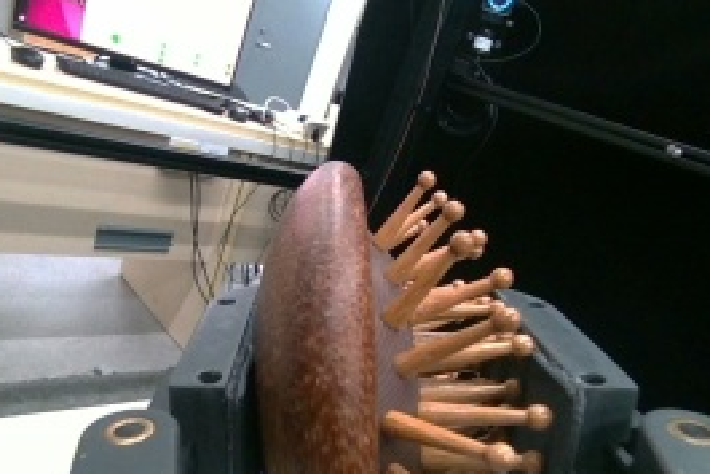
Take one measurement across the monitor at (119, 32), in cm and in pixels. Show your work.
Physical size ≈ 58.7 cm
Edges: (33, 32), (245, 32)
Size in the image = 245 − 33 = 212 px
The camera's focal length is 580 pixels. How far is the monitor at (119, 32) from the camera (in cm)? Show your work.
Depth = focal length × physical size ÷ size in the image = 580 × 58.7 ÷ 212 = 160.6 cm
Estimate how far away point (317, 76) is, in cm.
509.7
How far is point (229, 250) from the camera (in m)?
1.750
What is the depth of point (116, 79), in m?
1.478
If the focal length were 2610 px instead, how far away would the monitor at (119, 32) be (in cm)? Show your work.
Depth = focal length × physical size ÷ size in the image = 2610 × 58.7 ÷ 212 = 722.7 cm
